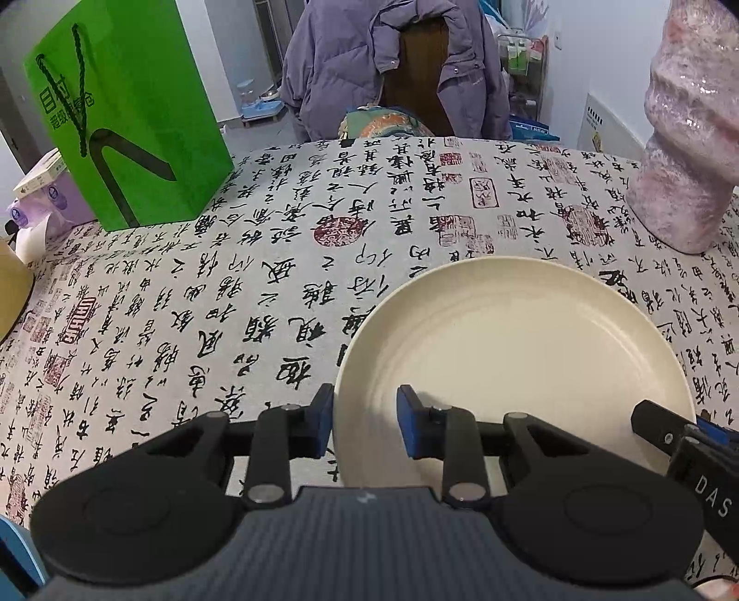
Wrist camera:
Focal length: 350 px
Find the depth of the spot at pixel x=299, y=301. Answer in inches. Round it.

10 in

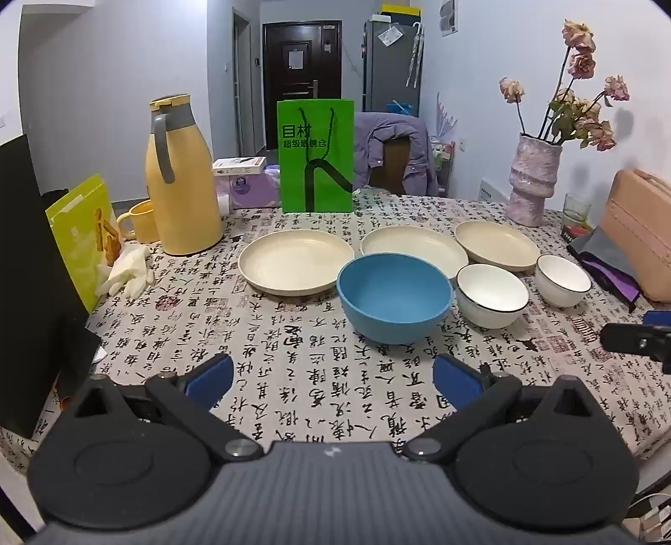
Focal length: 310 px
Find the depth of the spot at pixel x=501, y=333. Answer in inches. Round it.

16 in

